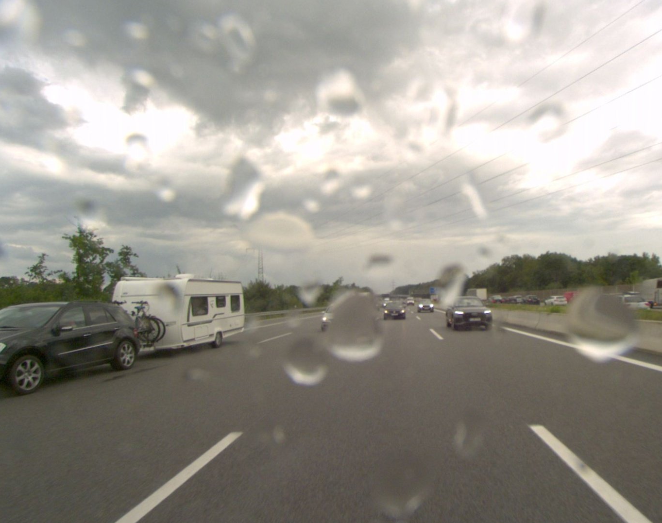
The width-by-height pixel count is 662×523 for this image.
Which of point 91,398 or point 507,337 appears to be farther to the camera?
point 507,337

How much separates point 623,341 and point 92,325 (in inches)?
542

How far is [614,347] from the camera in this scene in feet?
38.4

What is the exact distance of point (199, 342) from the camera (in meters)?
15.3

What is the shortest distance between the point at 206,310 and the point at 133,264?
3432 centimetres

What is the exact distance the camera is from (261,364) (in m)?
12.3

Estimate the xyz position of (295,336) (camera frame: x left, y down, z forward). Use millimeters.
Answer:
(1553, 3680, 21672)

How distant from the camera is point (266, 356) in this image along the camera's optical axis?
14240 mm

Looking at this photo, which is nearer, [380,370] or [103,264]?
[380,370]

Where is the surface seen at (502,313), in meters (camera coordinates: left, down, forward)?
(-11.06, 3.29, 26.55)

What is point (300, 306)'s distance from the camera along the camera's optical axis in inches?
2917

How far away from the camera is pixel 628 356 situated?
406 inches

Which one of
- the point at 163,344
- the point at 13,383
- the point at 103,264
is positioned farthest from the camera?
the point at 103,264

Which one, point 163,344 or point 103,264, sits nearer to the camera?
point 163,344

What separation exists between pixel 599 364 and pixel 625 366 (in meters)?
0.55

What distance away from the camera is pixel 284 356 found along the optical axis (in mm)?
13725

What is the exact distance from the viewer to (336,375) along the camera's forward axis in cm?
976

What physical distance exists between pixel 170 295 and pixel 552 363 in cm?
1143

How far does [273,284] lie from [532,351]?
59960 millimetres

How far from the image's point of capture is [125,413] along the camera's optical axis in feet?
24.2

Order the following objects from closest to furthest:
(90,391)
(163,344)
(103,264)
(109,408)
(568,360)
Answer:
(109,408) < (90,391) < (568,360) < (163,344) < (103,264)

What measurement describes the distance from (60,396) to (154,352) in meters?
4.80

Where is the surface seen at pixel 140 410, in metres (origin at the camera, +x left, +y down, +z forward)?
(3.00, 2.43, 7.50)
